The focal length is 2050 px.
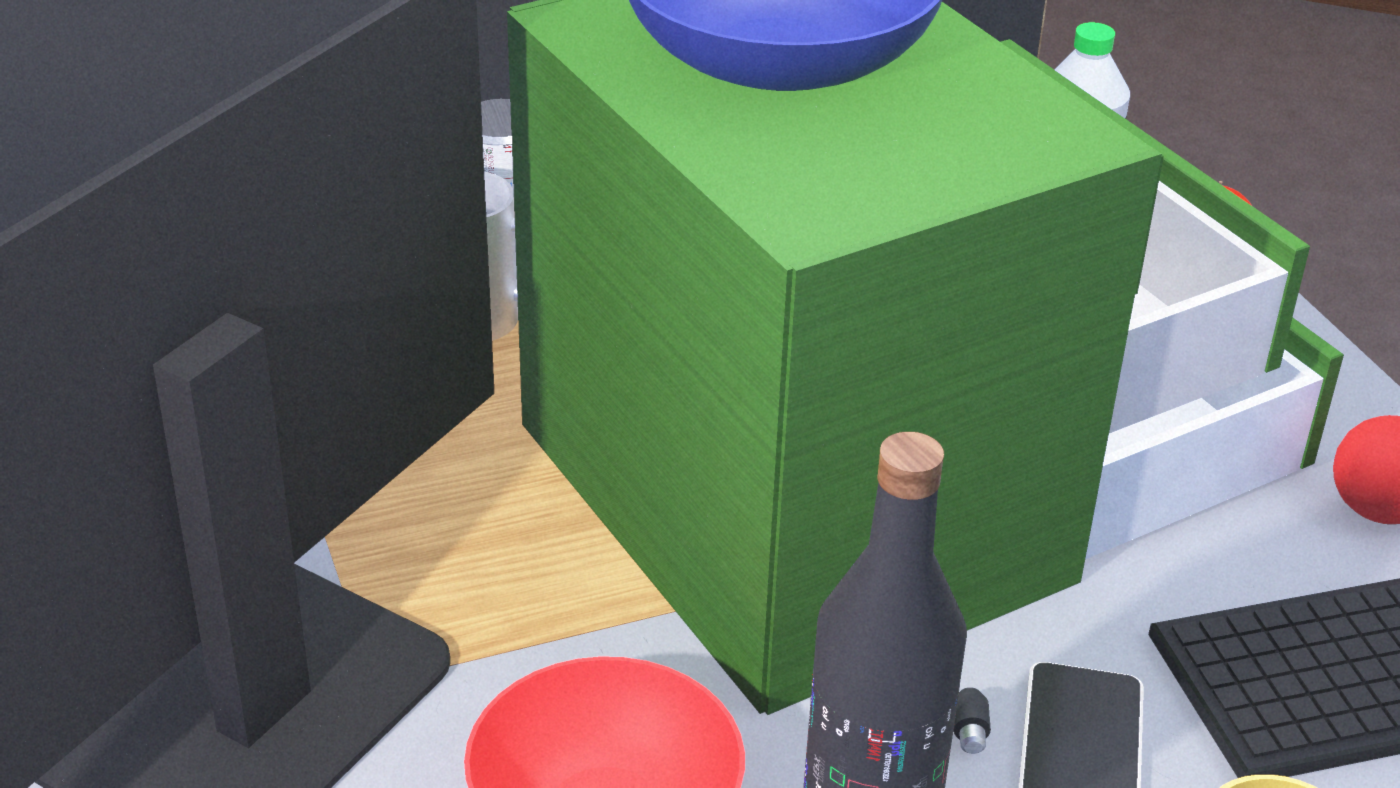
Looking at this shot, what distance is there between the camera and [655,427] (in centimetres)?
124.9

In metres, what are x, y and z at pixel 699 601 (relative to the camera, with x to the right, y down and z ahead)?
(0.000, 0.129, 1.270)

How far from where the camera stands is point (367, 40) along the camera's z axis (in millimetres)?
1102

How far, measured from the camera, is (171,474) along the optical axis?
1087mm

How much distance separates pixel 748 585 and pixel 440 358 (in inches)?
9.70

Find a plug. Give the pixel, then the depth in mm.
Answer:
[972,720], 1216 mm

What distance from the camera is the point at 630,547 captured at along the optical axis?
52.93 inches

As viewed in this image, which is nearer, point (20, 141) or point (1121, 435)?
point (1121, 435)

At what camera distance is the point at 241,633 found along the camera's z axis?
3.766 ft

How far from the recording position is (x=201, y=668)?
1245 millimetres

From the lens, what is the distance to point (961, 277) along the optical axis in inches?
43.71

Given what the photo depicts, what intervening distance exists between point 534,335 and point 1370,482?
1.857ft

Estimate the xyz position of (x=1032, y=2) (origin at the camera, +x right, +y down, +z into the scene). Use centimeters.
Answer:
(31.0, -36.5, 190.8)

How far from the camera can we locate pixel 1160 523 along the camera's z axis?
1.373m

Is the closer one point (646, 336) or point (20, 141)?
point (646, 336)

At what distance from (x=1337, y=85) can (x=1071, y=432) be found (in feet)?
9.054

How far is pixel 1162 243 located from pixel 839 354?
0.377 metres

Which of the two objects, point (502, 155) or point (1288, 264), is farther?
point (502, 155)
